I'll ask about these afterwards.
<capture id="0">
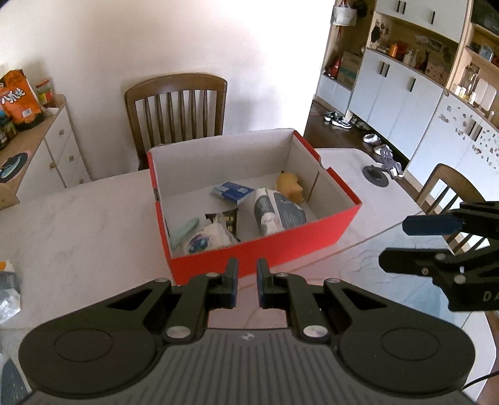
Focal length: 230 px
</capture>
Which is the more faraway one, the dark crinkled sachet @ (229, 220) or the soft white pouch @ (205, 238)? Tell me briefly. The dark crinkled sachet is the more distant one.
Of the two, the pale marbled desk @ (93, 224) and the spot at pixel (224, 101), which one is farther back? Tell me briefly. The spot at pixel (224, 101) is the more distant one.
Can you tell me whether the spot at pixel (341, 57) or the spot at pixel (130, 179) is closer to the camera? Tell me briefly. The spot at pixel (130, 179) is nearer the lens.
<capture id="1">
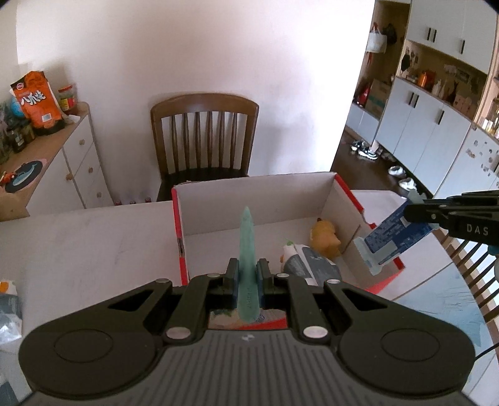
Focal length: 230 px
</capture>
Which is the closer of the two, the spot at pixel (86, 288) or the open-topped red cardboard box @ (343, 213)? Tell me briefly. Pretty sure it's the spot at pixel (86, 288).
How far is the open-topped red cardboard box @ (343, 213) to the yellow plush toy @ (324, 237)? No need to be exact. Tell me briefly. It's about 57 millimeters.
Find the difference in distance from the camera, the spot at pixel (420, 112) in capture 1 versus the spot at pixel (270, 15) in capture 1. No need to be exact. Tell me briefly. That's about 925 millimeters.
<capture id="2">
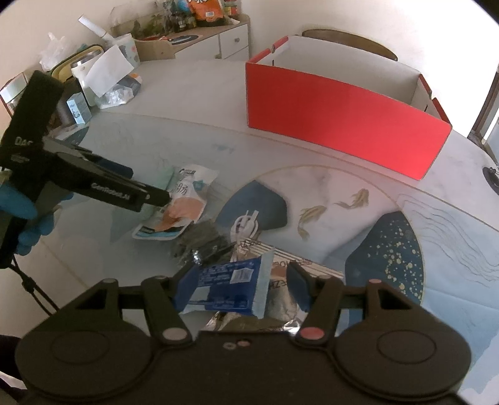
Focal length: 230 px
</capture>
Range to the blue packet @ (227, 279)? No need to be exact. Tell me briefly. Looks like 167 millimeters.
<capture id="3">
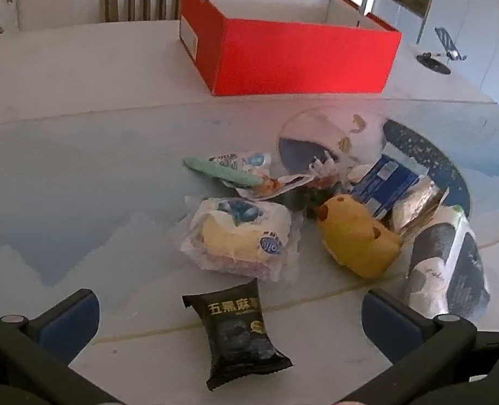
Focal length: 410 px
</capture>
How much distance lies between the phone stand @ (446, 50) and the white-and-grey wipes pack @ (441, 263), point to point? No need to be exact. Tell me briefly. I get 648 millimeters.
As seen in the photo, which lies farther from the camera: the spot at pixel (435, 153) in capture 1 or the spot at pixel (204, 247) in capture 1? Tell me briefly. The spot at pixel (435, 153) in capture 1 is further.
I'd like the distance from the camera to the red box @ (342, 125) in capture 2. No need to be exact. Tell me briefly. Approximately 267 millimeters.
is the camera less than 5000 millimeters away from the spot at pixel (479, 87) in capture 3 Yes.
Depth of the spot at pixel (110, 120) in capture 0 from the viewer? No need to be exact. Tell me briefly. Approximately 903 millimeters.
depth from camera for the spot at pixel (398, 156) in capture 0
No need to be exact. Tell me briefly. I'd say 1980 millimeters.
